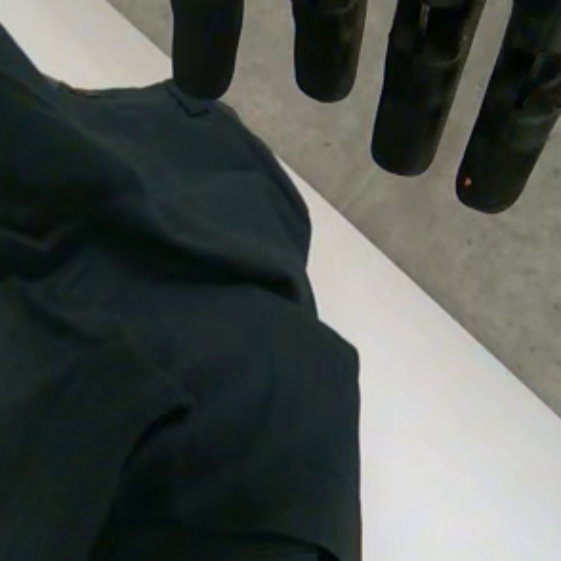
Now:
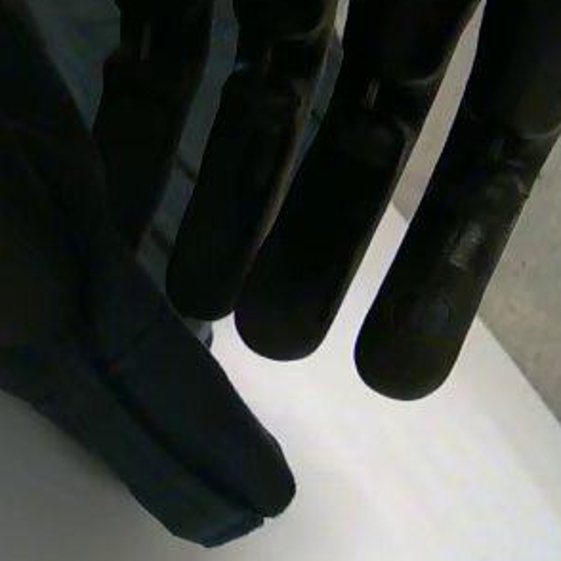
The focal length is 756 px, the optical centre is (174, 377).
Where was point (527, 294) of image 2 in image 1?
[264, 89]
